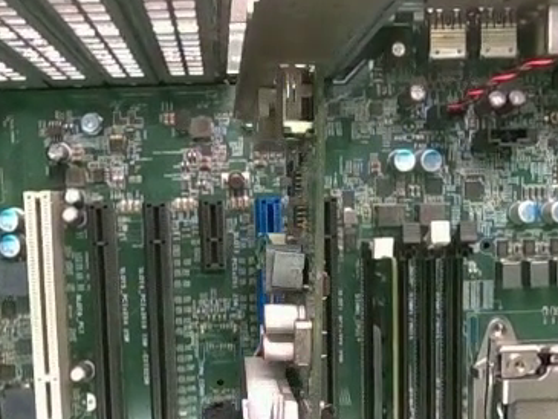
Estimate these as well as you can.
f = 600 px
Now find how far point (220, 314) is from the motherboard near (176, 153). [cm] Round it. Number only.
6
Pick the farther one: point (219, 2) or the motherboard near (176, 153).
motherboard near (176, 153)
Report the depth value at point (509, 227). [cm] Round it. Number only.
23
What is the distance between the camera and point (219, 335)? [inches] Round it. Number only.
9
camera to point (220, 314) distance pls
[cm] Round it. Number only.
22
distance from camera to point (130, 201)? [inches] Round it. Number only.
9
